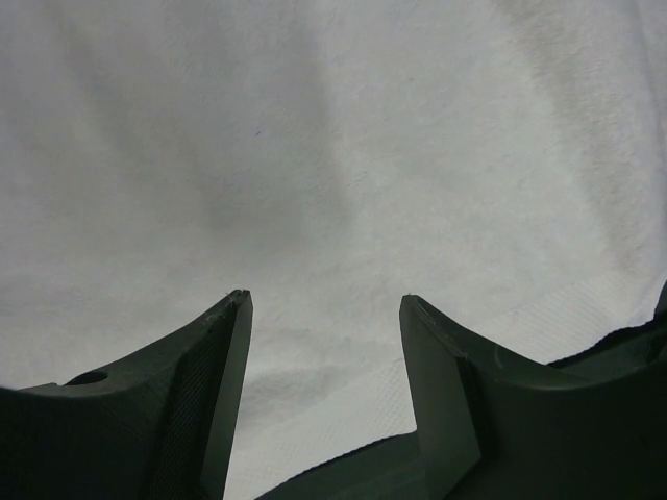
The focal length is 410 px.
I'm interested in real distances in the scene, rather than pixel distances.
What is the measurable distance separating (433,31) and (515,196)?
0.336 feet

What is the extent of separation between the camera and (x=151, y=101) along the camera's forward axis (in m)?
0.149

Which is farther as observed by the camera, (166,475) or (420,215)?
(420,215)

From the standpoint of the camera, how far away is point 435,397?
103 millimetres

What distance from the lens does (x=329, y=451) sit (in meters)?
0.288

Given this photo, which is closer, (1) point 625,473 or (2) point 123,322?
(1) point 625,473

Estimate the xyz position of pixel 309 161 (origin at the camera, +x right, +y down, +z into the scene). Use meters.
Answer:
(-0.011, -0.039, 0.179)

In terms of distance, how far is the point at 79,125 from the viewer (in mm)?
146

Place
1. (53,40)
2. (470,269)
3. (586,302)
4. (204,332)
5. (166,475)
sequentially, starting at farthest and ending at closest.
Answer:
1. (586,302)
2. (470,269)
3. (53,40)
4. (204,332)
5. (166,475)

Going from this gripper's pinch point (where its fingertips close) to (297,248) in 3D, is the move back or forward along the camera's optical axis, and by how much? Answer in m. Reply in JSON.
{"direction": "forward", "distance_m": 0.051}

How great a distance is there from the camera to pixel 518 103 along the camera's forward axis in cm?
19.3

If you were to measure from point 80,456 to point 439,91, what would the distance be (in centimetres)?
17.6

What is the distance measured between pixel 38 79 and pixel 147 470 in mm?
135

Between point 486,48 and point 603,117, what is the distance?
0.089 m

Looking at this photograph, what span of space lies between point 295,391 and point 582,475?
215 mm

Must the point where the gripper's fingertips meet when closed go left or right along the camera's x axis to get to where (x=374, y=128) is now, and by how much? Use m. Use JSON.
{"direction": "right", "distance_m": 0.021}

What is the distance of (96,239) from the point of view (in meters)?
0.165

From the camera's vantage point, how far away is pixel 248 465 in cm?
26.7

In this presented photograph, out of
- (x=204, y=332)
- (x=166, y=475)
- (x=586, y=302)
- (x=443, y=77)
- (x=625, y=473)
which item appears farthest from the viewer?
(x=586, y=302)

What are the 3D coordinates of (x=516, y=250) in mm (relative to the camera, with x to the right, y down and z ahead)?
(110, -1, 248)

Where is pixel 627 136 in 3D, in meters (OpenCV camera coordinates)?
(0.166, -0.065, 0.228)

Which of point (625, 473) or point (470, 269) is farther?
point (470, 269)

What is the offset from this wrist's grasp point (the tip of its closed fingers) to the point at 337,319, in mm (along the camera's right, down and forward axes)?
(5, 20, 83)

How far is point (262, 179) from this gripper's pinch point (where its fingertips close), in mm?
63

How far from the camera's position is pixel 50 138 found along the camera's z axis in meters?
0.145

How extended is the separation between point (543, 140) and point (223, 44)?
16.1 centimetres

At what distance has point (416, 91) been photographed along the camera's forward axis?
6.87 inches
